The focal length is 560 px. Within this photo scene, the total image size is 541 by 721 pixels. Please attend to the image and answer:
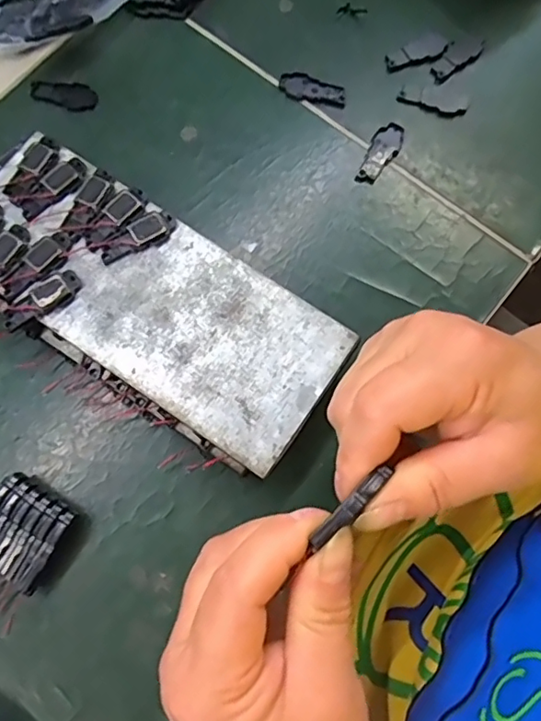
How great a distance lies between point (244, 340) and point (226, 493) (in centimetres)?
7.3

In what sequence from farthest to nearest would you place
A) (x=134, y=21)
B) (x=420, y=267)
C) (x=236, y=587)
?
(x=134, y=21)
(x=420, y=267)
(x=236, y=587)

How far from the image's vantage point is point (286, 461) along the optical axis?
0.27m

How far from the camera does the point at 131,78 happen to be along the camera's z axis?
33.3 centimetres

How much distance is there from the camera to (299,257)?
302 mm

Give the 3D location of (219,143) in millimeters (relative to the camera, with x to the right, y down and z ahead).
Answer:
(-29, -124, 320)

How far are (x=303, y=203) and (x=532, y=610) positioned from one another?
0.730 ft

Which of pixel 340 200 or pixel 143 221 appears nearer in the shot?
pixel 143 221

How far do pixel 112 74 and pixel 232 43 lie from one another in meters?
0.07

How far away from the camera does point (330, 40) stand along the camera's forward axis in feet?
1.10

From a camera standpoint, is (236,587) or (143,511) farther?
(143,511)

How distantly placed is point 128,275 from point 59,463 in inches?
3.83

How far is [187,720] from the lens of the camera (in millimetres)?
177

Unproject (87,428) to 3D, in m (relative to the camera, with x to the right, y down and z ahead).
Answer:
(-0.091, 0.034, 0.279)

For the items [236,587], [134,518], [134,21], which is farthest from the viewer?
[134,21]

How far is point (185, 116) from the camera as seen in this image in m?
0.32

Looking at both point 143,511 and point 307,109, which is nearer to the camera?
point 143,511

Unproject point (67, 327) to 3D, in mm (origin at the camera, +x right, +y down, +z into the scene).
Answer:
(-95, -15, 264)

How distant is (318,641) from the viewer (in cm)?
18.3

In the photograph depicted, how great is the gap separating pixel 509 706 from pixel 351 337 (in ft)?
0.51

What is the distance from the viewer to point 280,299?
10.53 inches

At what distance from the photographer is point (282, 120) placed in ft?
1.06

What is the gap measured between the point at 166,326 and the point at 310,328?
6.8cm
